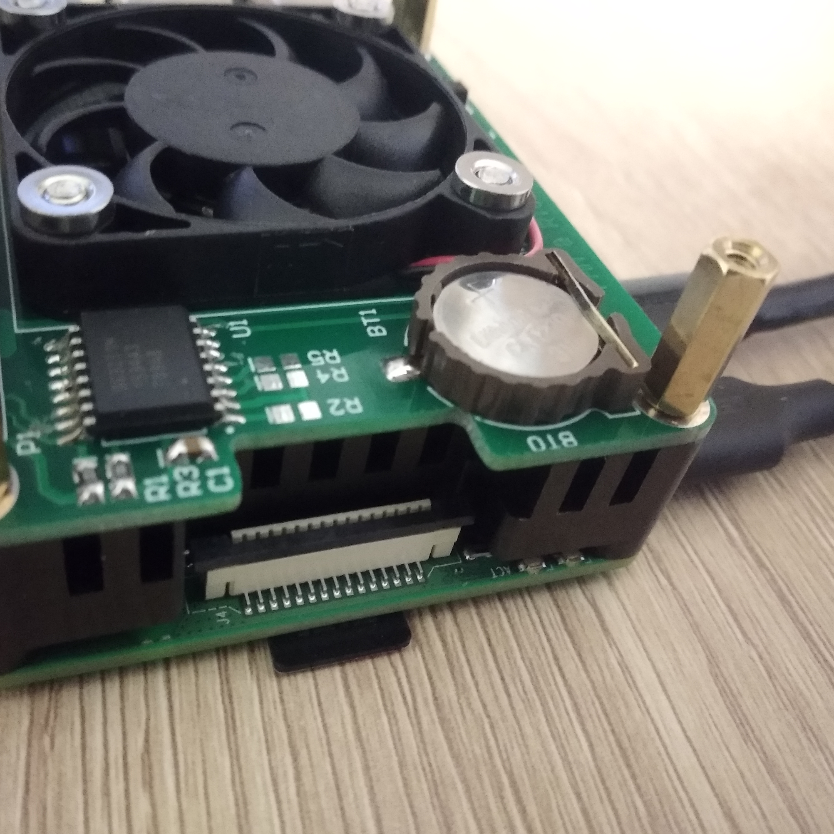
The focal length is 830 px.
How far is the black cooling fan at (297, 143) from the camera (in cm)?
7.6
